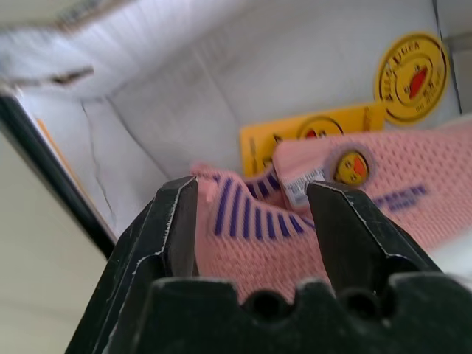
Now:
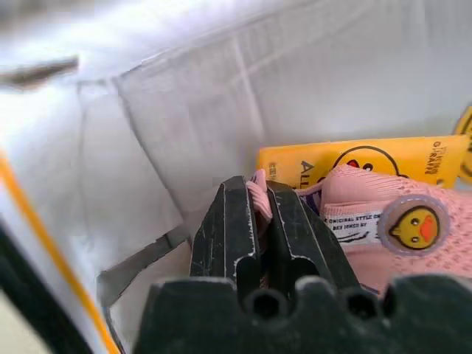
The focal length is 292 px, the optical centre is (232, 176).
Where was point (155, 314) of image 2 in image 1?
on the gripper
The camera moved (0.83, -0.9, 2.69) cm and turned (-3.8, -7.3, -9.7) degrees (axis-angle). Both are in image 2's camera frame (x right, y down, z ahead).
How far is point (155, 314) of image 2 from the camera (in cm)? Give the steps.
Same point in image 1: it moves with the camera, so can't triangulate
Estimated depth ≈ 5.2 cm
